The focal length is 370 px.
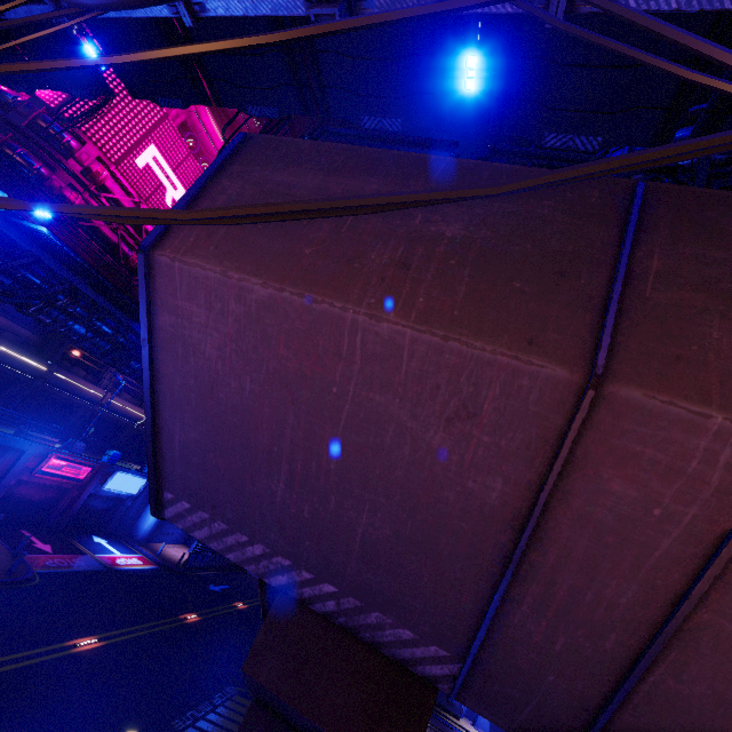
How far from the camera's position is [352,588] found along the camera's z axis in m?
5.25

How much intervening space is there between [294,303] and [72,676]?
58.7 feet

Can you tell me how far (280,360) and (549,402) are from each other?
3.10 meters

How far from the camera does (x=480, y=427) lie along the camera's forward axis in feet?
12.5

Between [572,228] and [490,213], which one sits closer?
[572,228]

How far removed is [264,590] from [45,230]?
42.1ft

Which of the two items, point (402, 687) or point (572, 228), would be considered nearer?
point (572, 228)

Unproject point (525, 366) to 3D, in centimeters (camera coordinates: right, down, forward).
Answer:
(151, 1, 346)

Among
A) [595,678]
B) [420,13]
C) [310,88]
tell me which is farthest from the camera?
[310,88]

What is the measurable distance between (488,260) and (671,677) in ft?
15.3

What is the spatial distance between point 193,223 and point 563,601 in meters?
4.88

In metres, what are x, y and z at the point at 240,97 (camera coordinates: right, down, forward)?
(-4.18, -8.94, 12.20)

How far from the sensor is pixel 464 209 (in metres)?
4.48

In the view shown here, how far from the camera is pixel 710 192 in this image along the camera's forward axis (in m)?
3.98

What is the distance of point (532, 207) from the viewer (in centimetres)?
431

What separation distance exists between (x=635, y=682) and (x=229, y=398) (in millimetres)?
5709

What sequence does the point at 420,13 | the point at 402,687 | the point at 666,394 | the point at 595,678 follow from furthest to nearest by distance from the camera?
the point at 402,687 → the point at 595,678 → the point at 666,394 → the point at 420,13

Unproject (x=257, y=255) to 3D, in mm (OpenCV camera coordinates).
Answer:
(-1395, -1424, 4723)

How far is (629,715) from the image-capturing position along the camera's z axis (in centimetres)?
399

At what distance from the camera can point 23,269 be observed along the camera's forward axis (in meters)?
14.1

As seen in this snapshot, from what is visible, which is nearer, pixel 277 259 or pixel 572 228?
pixel 572 228

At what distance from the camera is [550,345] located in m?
3.48

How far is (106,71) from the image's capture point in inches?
944
